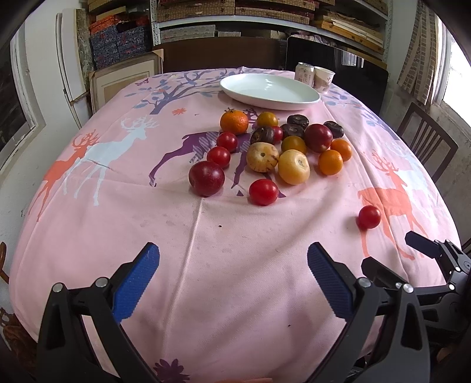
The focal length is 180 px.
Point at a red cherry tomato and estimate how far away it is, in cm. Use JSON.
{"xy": [264, 190], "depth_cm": 18.5}
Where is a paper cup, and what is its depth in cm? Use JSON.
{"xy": [323, 76], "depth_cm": 43.4}
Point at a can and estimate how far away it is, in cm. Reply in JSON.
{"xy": [305, 71], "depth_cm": 43.4}
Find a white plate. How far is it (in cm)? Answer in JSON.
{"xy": [257, 89], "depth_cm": 43.2}
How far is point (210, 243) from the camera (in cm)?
16.7
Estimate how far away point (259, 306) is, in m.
0.123
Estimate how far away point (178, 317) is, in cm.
11.7
